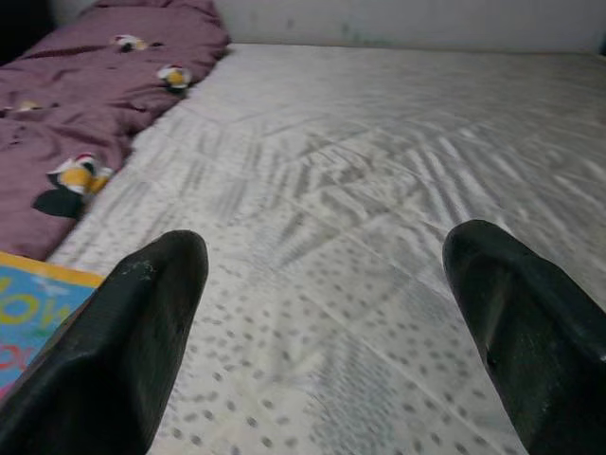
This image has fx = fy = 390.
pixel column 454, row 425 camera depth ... 27.0 cm
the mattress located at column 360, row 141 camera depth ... 65.3 cm
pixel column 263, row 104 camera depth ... 79.0 cm
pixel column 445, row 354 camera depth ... 31.6 cm
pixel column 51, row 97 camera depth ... 73.1 cm
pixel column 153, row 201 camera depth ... 49.6 cm
